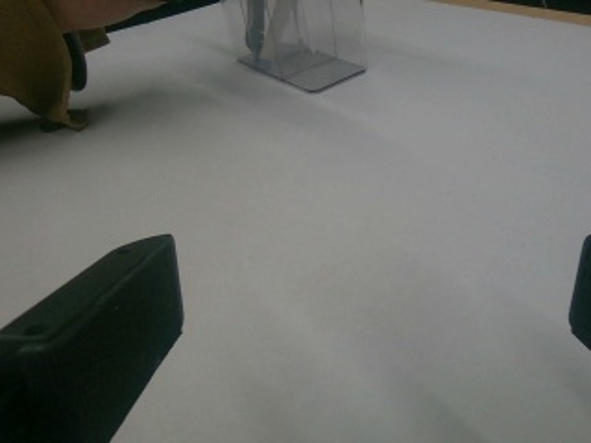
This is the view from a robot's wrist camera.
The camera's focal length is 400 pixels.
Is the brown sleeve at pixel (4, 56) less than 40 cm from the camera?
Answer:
yes
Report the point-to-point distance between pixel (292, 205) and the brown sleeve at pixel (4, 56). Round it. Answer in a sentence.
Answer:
Going straight from pixel (292, 205) to the brown sleeve at pixel (4, 56) covers 23 cm.
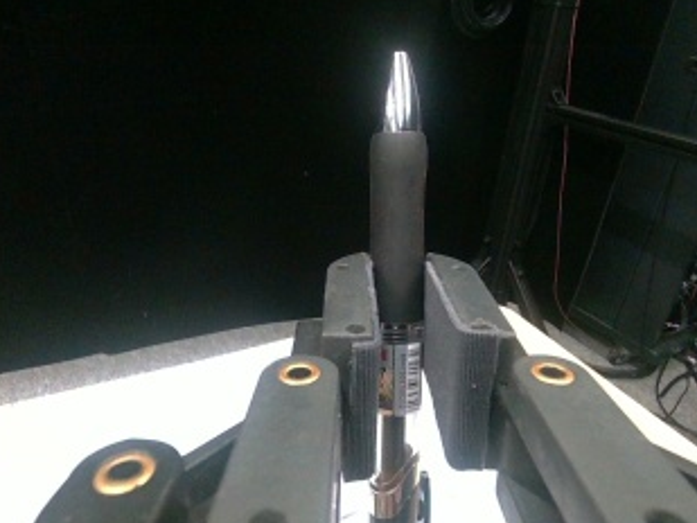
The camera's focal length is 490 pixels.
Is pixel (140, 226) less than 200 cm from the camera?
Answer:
yes
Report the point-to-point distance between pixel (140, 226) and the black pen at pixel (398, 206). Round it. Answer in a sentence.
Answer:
Going straight from pixel (140, 226) to the black pen at pixel (398, 206) covers 107 cm.
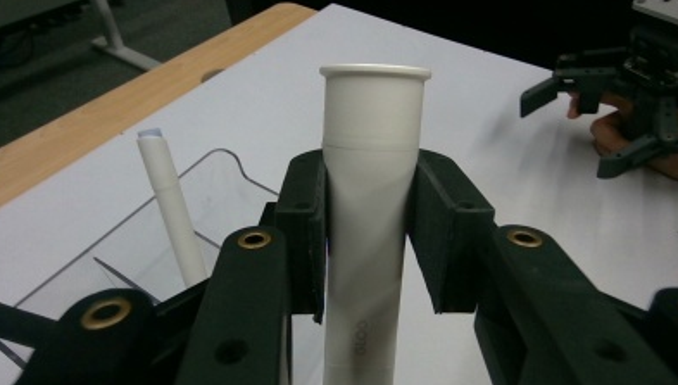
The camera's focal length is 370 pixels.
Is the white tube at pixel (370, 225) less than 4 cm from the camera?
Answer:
no
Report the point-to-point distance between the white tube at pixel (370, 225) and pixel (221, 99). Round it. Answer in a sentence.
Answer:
Going straight from the white tube at pixel (370, 225) to pixel (221, 99) covers 38 cm.
